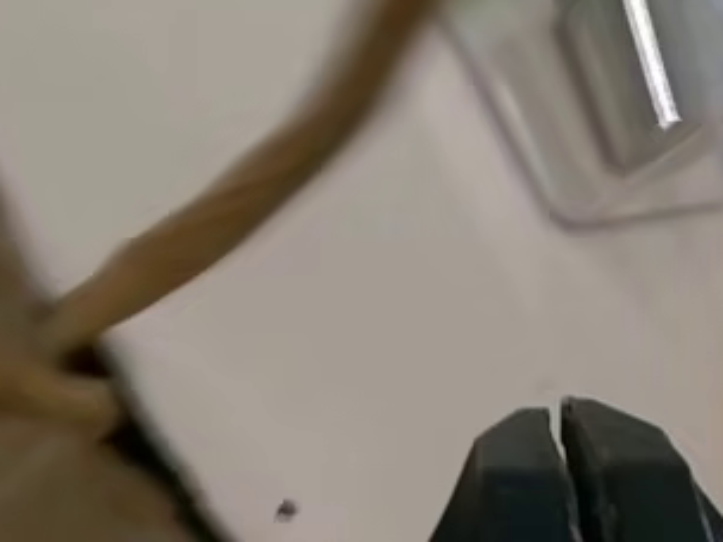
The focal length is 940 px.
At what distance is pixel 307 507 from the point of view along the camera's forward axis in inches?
9.66

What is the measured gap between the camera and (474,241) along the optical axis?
362 mm

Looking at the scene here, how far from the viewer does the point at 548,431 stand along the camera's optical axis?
0.083m

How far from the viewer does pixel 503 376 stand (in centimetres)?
33.5

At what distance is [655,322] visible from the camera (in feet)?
1.355

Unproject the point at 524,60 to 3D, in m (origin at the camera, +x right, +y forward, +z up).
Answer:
(0.077, 0.446, 0.098)

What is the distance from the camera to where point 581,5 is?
1.470 ft

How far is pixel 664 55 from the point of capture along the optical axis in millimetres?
435

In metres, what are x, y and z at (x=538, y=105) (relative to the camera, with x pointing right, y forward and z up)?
(0.082, 0.436, 0.076)

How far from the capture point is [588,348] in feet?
1.231

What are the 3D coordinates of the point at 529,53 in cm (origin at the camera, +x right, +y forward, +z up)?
(8.0, 45.1, 10.3)

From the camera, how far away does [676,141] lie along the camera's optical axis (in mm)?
439

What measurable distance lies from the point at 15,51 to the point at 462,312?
16.3 centimetres
